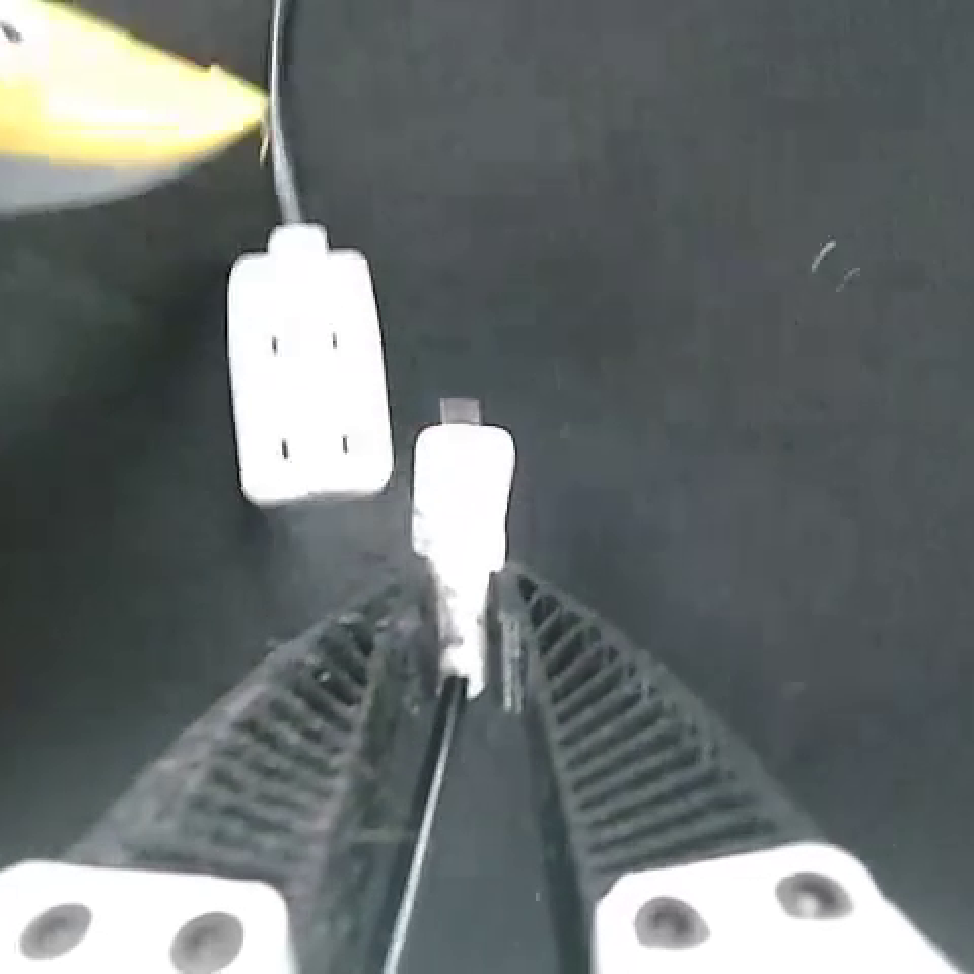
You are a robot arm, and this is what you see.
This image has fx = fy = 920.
At what distance from the camera does the white two-prong plug @ (x=459, y=490) appear? A rough figure will do. Write numbers in words. Thirteen centimetres
the depth at the outlet block @ (x=309, y=376)? A rough figure will do. Write numbers in words. Nineteen centimetres
How wide is the outlet block @ (x=309, y=376), so I know how far to open the claw? A rough figure will do. Write numbers in words. Three centimetres
How long is the outlet block @ (x=309, y=376) in reality? A rough figure will do. Write numbers in words. Six centimetres
The white two-prong plug @ (x=459, y=490) and the outlet block @ (x=309, y=376): distance? A rough figure will do. Write numbers in words. Seven centimetres
